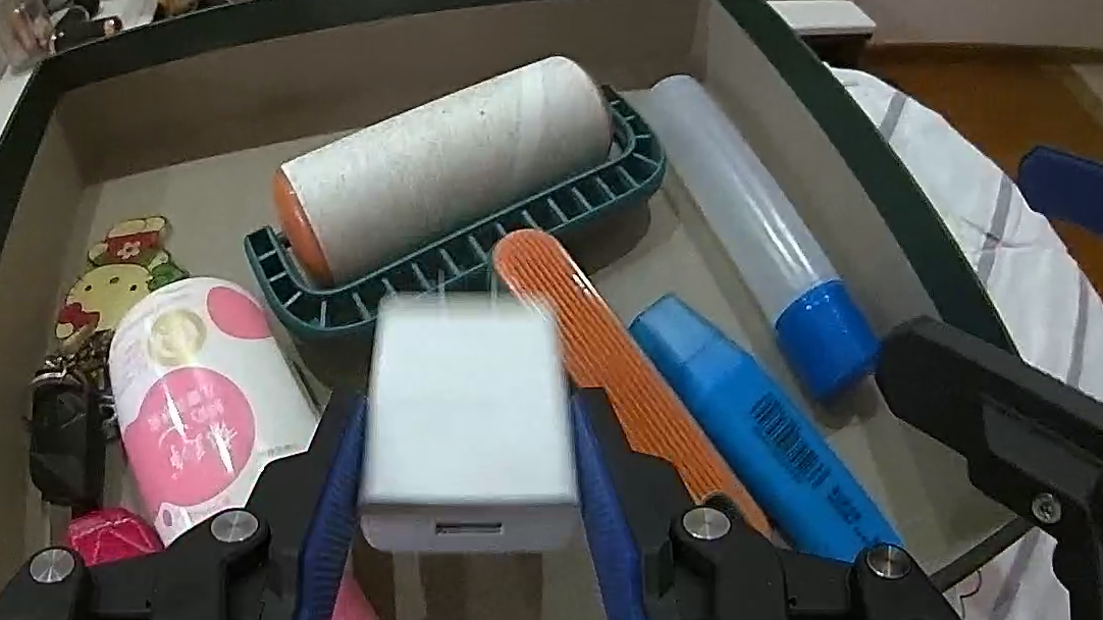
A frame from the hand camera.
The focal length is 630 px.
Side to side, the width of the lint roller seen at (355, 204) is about 4 centimeters.
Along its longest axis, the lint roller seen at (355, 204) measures 10 centimeters.
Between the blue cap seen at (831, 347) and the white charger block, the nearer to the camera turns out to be the white charger block.
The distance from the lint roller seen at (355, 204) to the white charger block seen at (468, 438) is 8 centimeters.
